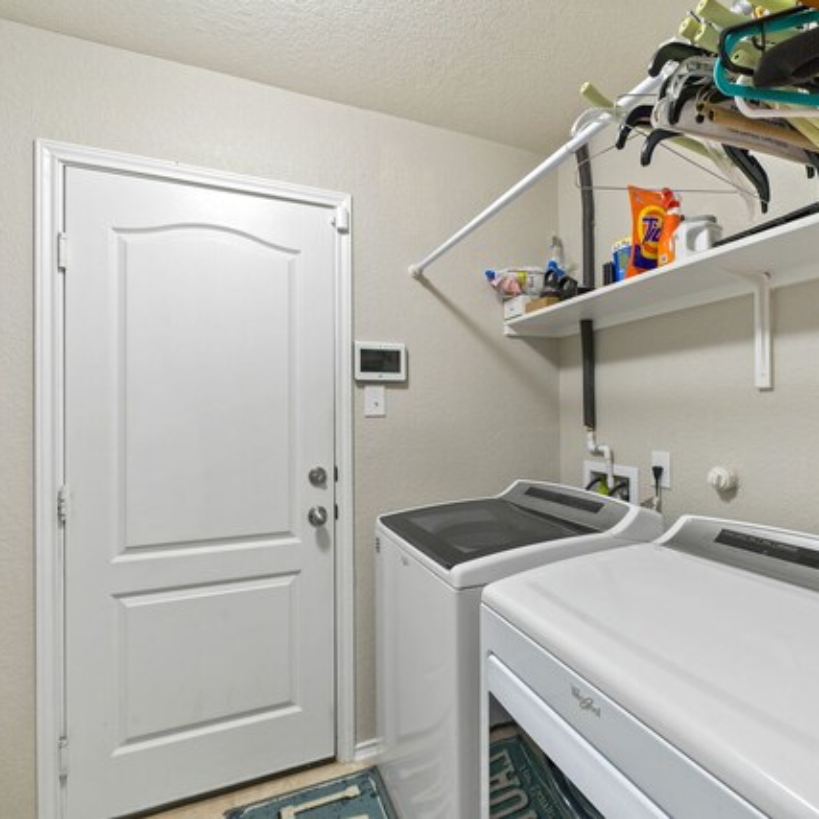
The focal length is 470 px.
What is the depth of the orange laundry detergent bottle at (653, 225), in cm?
151.6
